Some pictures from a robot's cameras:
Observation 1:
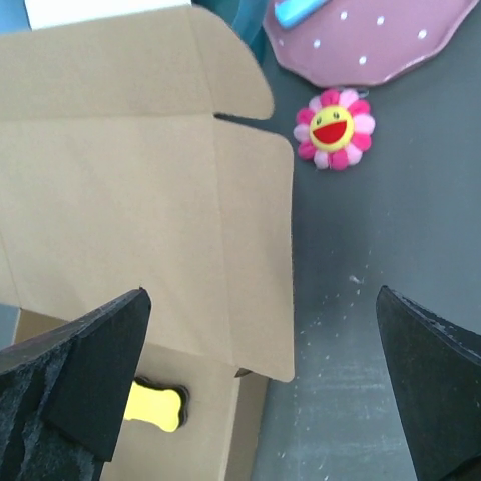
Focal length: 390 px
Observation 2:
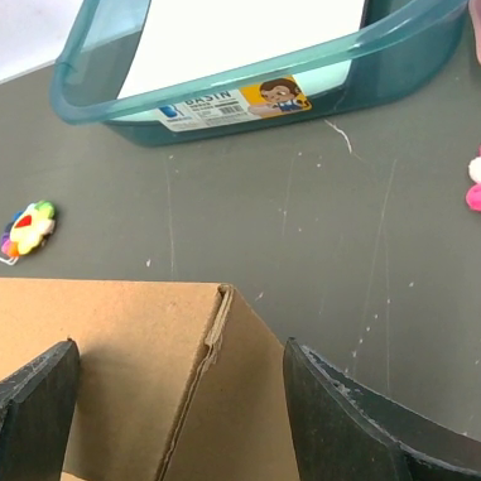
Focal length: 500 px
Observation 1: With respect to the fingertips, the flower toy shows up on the right side of the frame.
